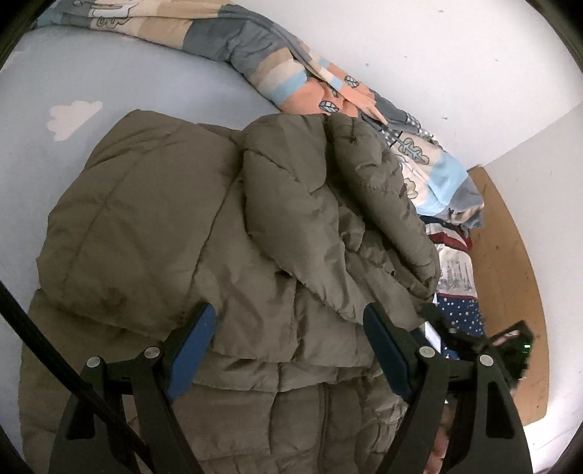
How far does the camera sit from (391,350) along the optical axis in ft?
0.245

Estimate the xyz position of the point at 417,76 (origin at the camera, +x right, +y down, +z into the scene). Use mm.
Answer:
(529, -686, 670)

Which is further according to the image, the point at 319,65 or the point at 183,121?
the point at 319,65

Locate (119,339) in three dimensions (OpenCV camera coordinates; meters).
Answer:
(-0.104, 0.061, 0.098)

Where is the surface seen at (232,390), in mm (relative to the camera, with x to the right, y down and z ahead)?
(-40, 105, 126)

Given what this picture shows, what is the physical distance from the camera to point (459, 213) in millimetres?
637

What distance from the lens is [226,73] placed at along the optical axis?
377 mm

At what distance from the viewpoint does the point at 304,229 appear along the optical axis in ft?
0.469

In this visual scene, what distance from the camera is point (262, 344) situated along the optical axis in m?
0.130

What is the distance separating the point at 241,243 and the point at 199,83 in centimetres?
34.9

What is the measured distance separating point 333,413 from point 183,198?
225 millimetres

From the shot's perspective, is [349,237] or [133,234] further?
[349,237]

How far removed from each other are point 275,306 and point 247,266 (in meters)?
0.031

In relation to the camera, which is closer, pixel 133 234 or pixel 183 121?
pixel 133 234

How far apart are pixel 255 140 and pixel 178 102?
0.213 metres

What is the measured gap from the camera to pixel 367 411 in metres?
0.192

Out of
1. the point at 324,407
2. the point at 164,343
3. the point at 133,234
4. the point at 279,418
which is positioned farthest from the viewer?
the point at 324,407

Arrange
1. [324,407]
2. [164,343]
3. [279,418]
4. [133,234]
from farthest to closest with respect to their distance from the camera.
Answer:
[324,407]
[279,418]
[133,234]
[164,343]

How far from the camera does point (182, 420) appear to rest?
0.096 metres

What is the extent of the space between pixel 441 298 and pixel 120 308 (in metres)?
0.776

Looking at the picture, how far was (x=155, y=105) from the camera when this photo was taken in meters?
0.233

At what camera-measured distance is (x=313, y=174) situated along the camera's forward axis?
0.168 m

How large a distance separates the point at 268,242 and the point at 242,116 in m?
0.299
